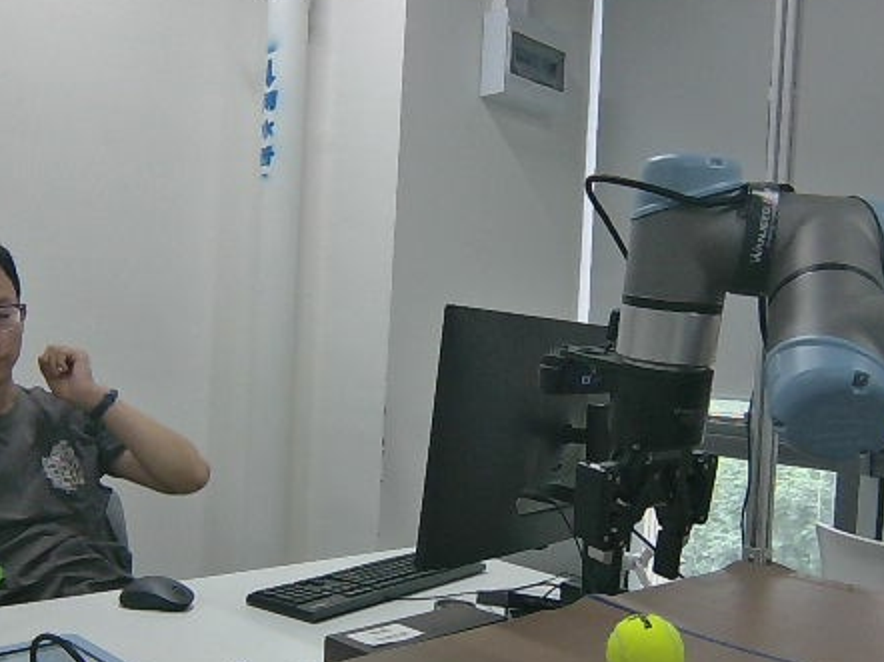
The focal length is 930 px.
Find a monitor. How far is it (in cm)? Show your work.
Pixel: (507, 441)
Endpoints: (501, 554), (529, 317)
Size in pixels = √((529 - 501)² + (554 - 317)²) = 239 px
Real size ≈ 31.1 cm
Distance = focal length × real size / size in pixels = 930 × 31.1 / 239 = 121.0 cm
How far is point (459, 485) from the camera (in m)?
1.120
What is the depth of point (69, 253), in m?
2.535
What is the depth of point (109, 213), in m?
2.599
